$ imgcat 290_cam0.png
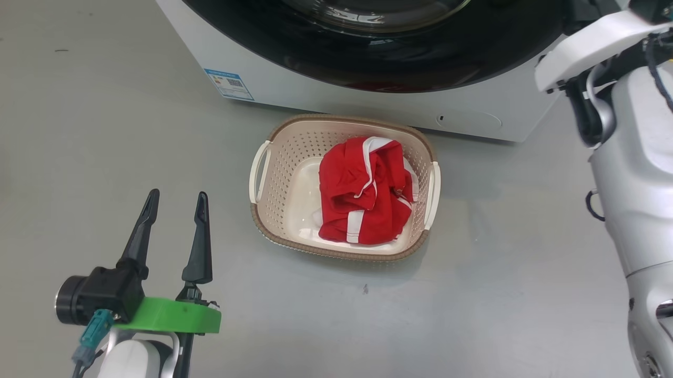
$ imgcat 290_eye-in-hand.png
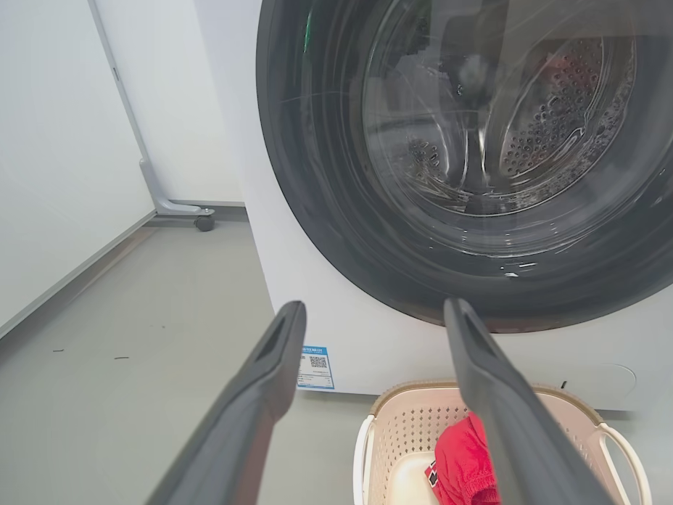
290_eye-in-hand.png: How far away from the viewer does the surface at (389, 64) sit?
35.3 cm
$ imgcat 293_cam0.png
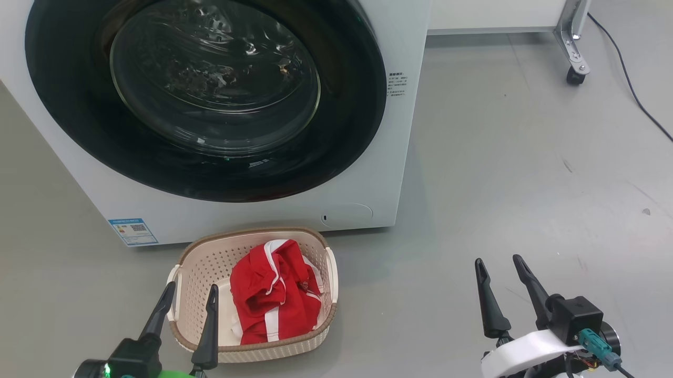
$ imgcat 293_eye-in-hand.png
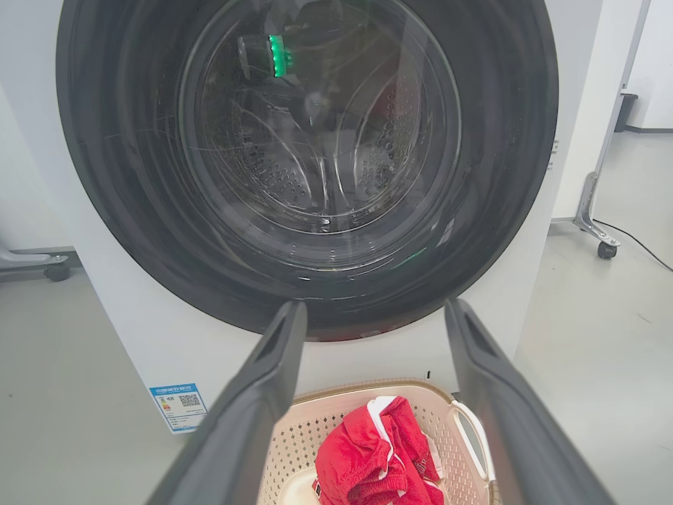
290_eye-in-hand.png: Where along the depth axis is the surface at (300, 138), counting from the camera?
37.1 cm
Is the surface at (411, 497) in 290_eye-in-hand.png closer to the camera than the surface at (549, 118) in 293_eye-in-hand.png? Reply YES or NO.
NO
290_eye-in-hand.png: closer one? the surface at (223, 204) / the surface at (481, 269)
the surface at (481, 269)
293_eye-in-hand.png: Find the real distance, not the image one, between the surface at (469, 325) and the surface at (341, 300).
36.7 cm
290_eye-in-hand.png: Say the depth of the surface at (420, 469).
48.2 cm
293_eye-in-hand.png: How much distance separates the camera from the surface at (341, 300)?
44.3 cm
